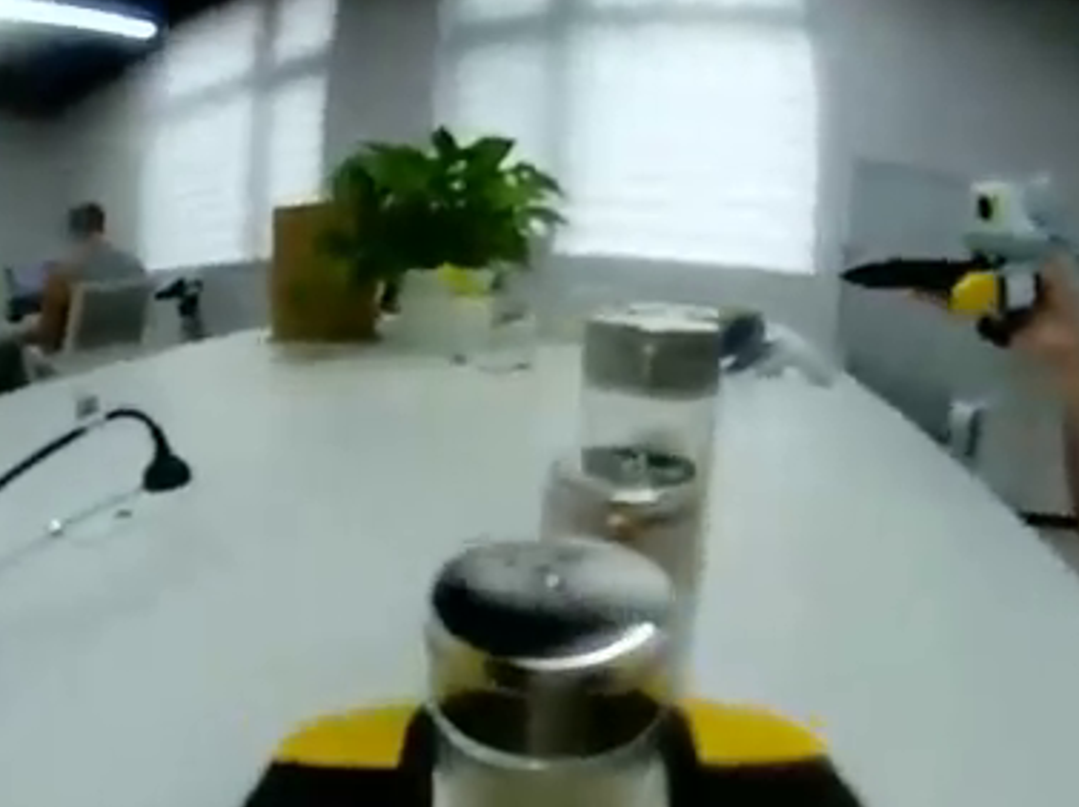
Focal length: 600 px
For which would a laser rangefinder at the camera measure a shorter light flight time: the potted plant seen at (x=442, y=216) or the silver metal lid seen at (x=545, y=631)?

the silver metal lid

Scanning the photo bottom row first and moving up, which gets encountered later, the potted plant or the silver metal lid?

the potted plant

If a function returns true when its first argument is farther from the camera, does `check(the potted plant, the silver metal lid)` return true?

yes

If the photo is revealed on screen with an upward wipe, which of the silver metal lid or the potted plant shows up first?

the silver metal lid

